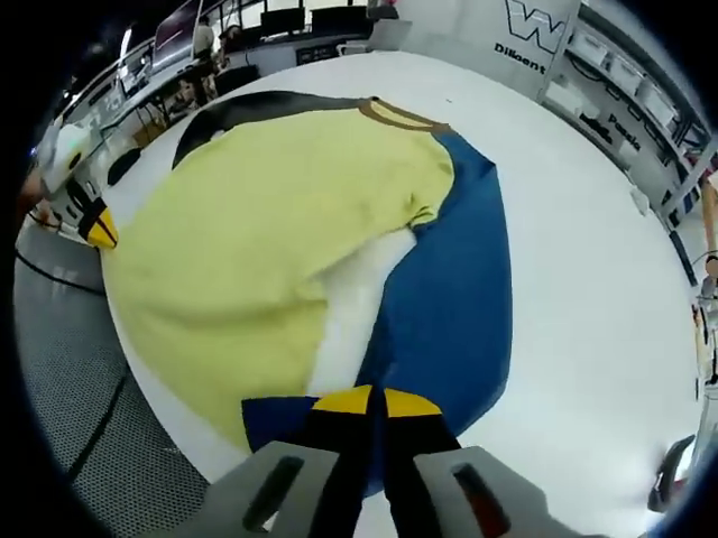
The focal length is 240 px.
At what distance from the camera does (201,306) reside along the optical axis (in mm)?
138

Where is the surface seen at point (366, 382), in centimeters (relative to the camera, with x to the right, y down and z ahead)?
(-0.4, 5.7, 12.4)

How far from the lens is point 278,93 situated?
280 mm

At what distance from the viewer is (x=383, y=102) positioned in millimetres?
284

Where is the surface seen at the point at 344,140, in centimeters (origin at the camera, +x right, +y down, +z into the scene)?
(-3.1, -15.6, 23.0)

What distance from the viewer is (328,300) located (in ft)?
0.48

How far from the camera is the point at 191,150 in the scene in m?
0.22

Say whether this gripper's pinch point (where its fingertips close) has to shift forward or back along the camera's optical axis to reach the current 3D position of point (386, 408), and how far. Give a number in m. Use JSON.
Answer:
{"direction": "back", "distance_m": 0.040}

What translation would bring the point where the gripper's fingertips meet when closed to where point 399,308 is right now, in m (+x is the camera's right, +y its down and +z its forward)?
(0.005, -0.038, 0.014)

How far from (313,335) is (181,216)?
0.19 metres

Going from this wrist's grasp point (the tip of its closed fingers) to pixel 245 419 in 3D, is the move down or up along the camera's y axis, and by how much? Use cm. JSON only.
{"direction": "down", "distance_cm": 2.8}

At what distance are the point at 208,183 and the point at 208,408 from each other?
21.9 cm

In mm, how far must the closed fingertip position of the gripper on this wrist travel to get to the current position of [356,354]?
25

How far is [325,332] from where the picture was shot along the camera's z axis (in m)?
0.14

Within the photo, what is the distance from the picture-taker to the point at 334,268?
158 millimetres

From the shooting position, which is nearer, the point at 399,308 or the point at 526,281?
the point at 399,308

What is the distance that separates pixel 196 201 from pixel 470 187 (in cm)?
27.4

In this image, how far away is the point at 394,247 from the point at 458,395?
0.358ft

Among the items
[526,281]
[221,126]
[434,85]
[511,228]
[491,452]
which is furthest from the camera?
[434,85]

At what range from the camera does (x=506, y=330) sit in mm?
139

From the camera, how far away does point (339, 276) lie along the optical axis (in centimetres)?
15.5

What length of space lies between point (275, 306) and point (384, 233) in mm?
93

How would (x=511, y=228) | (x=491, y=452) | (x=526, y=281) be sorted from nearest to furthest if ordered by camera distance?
(x=491, y=452) → (x=526, y=281) → (x=511, y=228)

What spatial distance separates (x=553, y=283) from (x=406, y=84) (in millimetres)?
460

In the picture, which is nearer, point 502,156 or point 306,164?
point 306,164

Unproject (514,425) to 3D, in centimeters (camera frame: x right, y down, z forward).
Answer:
(9.6, 9.9, 11.7)
